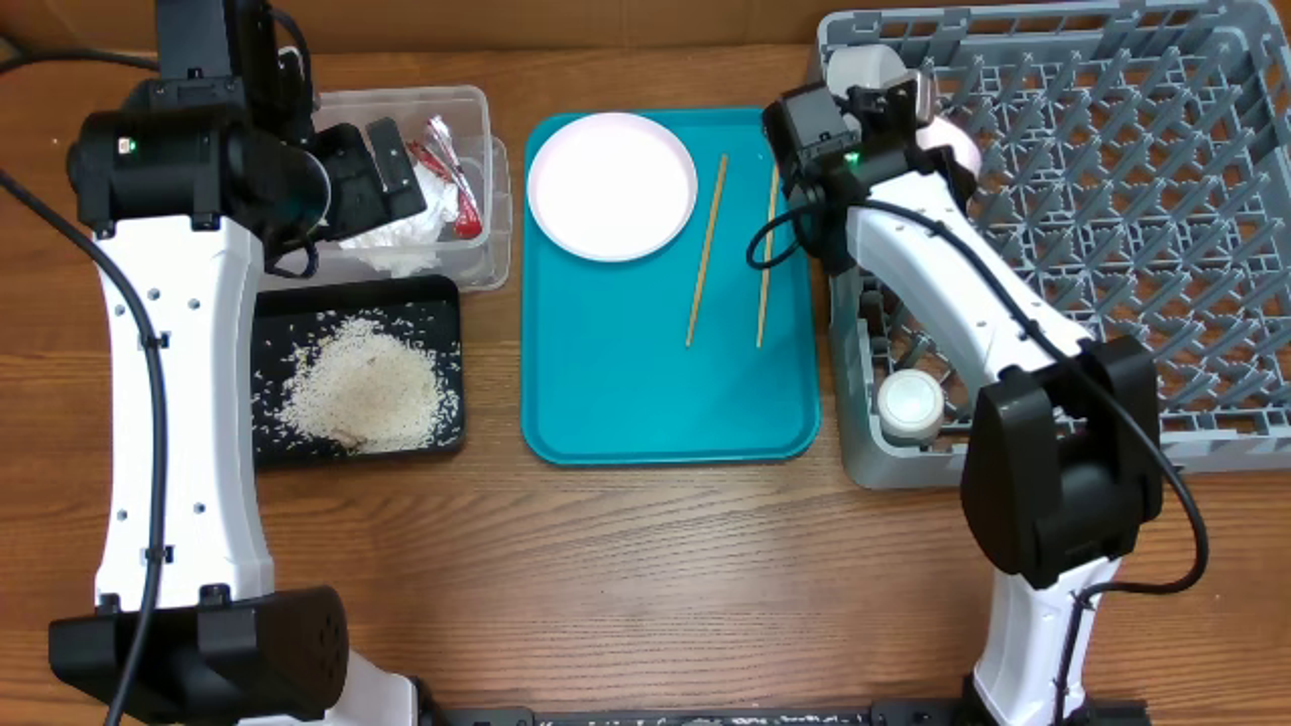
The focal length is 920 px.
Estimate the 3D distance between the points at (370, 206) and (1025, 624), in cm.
50.1
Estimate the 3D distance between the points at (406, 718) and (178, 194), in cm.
40.9
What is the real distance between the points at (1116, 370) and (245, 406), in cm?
44.2
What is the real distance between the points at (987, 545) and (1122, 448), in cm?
9.6
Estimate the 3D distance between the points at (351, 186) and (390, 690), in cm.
34.9
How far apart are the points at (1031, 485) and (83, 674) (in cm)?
46.0
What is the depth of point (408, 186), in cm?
62.8
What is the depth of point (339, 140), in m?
0.607
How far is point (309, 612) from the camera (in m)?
0.453
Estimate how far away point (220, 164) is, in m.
0.428
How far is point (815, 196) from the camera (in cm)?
63.2
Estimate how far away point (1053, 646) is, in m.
0.588
